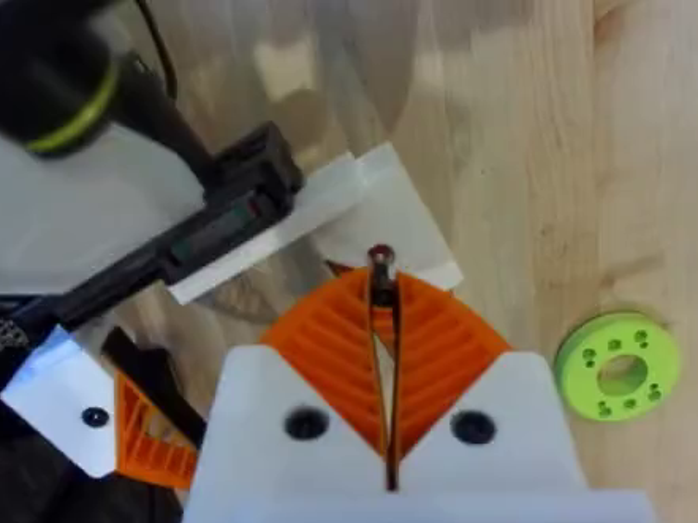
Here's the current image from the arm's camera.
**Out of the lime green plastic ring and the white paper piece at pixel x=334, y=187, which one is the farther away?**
lime green plastic ring

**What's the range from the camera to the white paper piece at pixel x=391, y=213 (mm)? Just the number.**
201

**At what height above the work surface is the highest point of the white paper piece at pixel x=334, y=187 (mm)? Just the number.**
191

